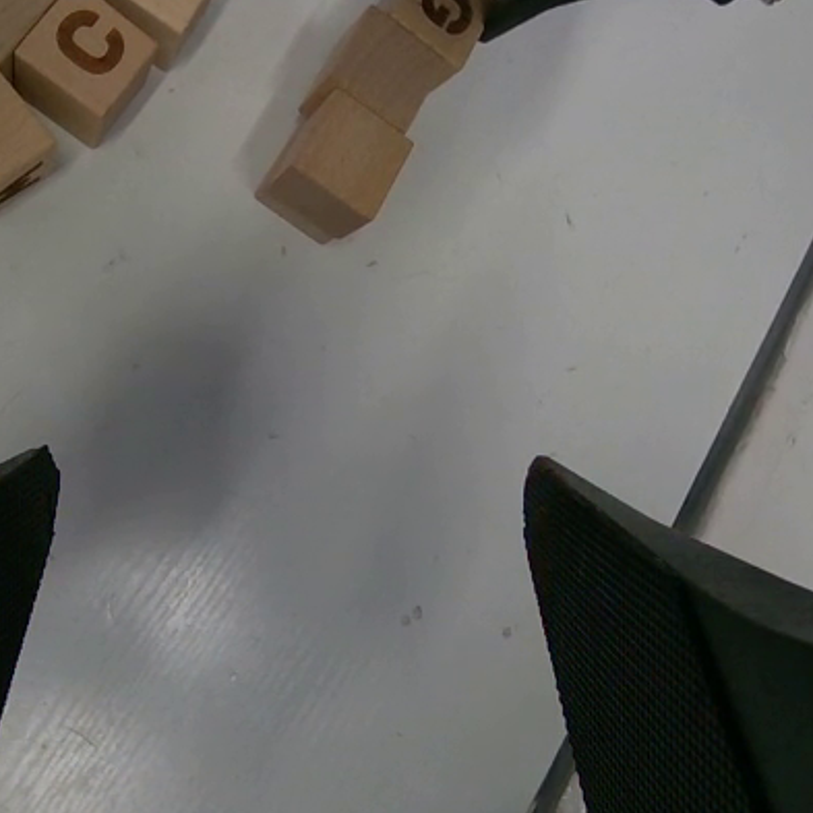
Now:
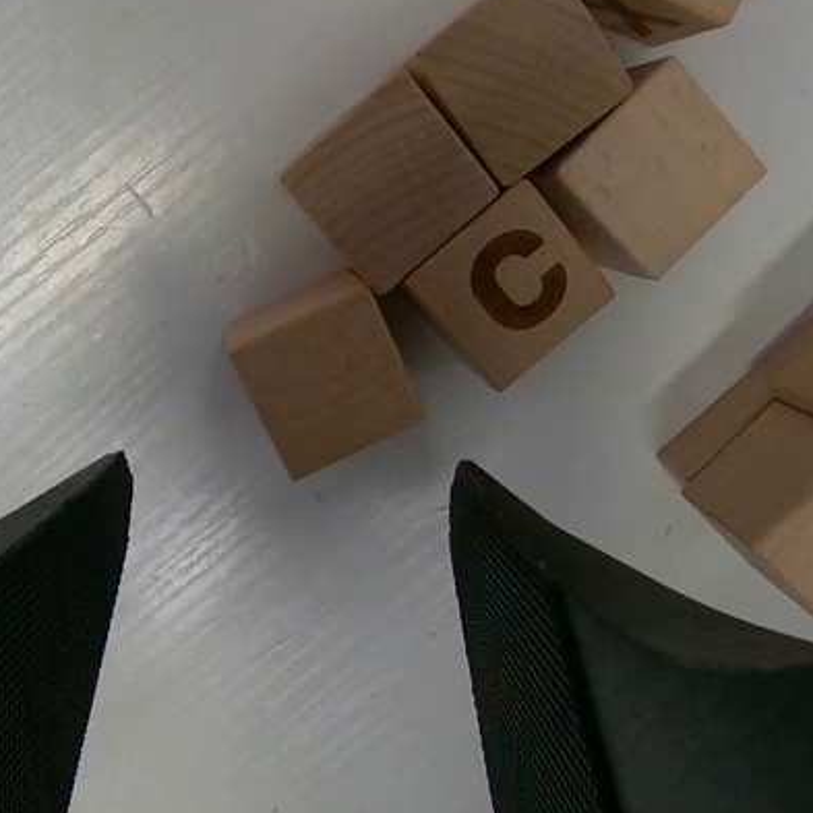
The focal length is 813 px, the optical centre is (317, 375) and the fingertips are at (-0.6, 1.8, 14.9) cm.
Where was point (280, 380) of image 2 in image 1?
out of view
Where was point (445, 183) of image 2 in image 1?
out of view
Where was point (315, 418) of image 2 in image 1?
out of view
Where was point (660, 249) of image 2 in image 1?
[177, 13]
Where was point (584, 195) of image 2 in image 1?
out of view
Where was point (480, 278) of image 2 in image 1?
[64, 43]
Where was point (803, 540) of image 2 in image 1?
[322, 155]
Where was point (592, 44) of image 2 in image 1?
out of view
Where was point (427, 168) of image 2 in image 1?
out of view
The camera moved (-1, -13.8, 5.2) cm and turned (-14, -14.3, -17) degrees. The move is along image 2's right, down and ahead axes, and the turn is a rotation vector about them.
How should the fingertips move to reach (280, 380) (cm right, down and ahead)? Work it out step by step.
Same point in image 1: out of view, so can't triangulate
Depth ≈ 15.5 cm
Right of the camera = (x - centre x) * depth / focal length = (280 - 317) * 15.5 / 813 = -0.7 cm
Down from the camera = (y - centre y) * depth / focal length = (380 - 375) * 15.5 / 813 = 0.1 cm
Offset = (right, down, depth) - fingertips = (-0.7, 0.1, 15.5) - (-0.6, 1.8, 14.9) = (-0.1, -1.7, 0.6) cm
If I closed now, would that point be between the fingertips? no
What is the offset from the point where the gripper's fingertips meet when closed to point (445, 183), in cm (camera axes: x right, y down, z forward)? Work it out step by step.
Same point in image 1: out of view, so can't triangulate
Depth ≈ 14.8 cm
Right of the camera = (x - centre x) * depth / focal length = (445 - 317) * 14.8 / 813 = 2.3 cm
Down from the camera = (y - centre y) * depth / focal length = (183 - 375) * 14.8 / 813 = -3.5 cm
Offset = (right, down, depth) - fingertips = (2.3, -3.5, 14.8) - (-0.6, 1.8, 14.9) = (2.9, -5.3, -0.1) cm
If I closed now, would that point be between the fingertips? no
